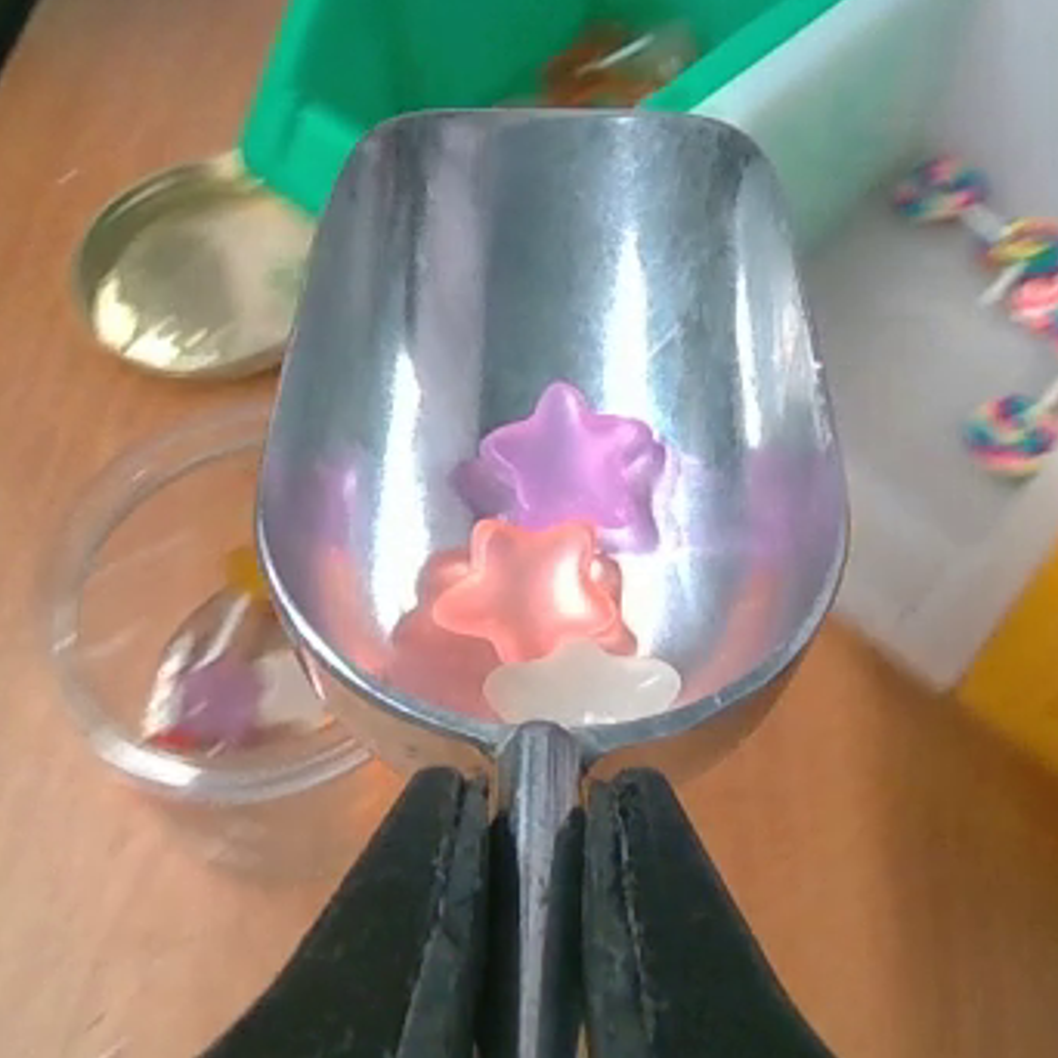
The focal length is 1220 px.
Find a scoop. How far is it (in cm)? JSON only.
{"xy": [505, 258], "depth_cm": 14.5}
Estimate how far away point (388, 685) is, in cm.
10.3
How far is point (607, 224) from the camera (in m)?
0.15
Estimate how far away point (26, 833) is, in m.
0.27
